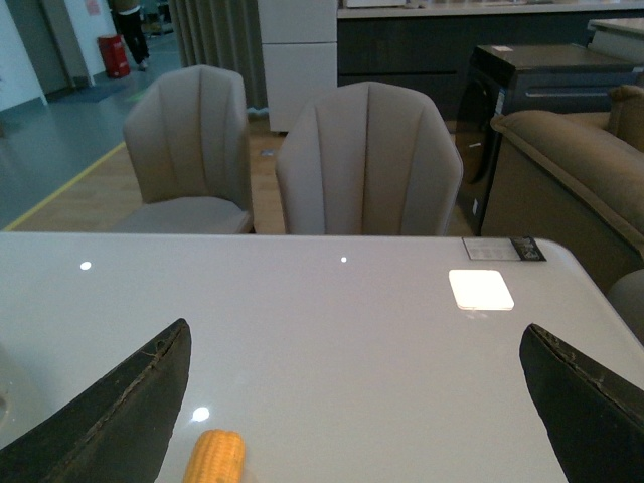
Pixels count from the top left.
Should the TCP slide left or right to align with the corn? Left
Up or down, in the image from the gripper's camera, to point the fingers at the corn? Down
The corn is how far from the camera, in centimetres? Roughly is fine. 37 centimetres
